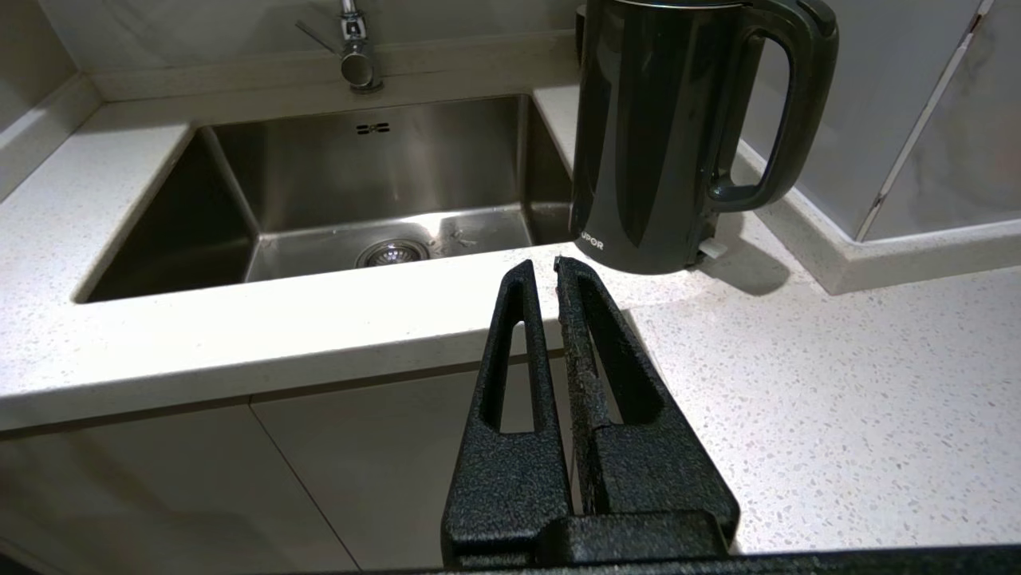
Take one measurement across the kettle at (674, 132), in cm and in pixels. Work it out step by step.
Physical size ≈ 17.8 cm
Edge pixels: (577, 125), (811, 143)
Size in the image = sqrt((811 - 577)^2 + (143 - 125)^2) = 235 px
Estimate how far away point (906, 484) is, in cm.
32.1
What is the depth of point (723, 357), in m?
0.401
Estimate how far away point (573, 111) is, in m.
0.729
